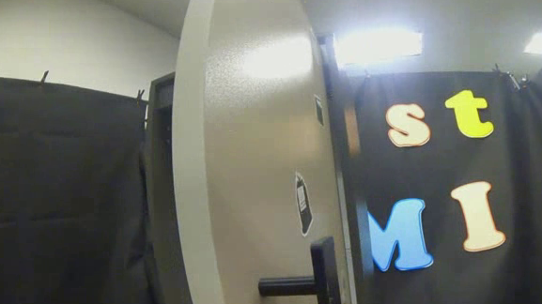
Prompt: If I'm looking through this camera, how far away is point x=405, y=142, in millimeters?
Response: 1066 mm

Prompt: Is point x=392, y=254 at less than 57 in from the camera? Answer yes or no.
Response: yes

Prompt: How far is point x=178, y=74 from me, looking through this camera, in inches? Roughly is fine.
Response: 5 in

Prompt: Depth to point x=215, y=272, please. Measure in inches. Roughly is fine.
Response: 4 in

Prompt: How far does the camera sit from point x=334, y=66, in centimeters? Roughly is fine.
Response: 49 cm

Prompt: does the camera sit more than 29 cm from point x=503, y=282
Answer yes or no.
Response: yes

